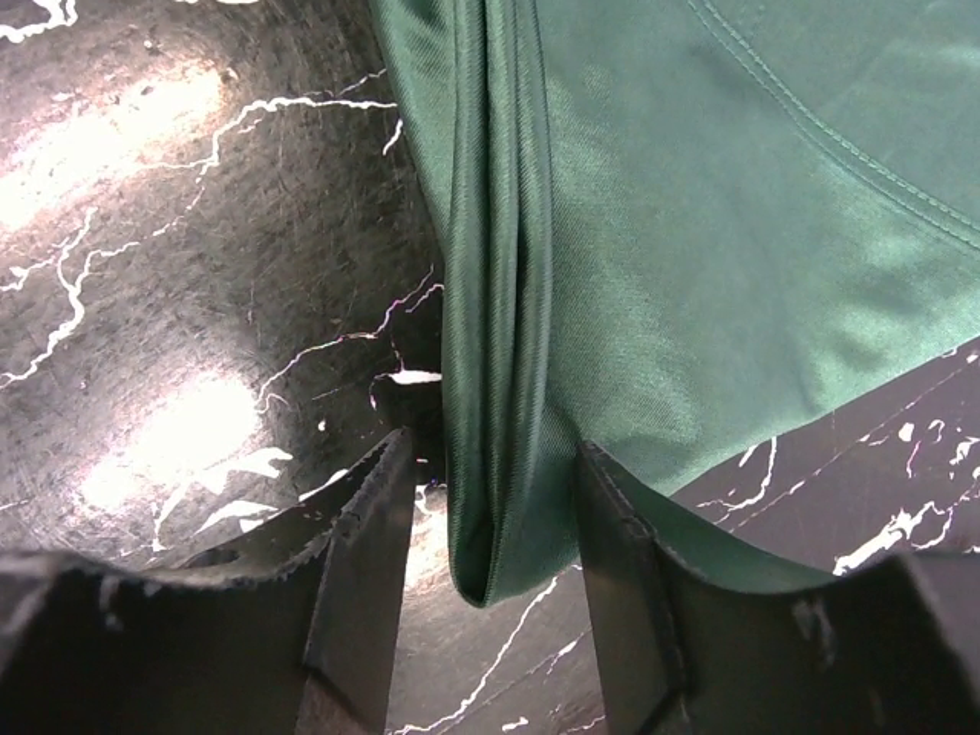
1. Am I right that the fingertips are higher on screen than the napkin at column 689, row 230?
No.
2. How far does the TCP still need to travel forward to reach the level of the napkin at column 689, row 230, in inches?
Something like 2.1 in.
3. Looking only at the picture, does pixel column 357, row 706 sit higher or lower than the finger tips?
Pixel column 357, row 706 is lower in the picture.
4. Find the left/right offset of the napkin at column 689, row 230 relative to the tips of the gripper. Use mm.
Best guess: 55 mm right.
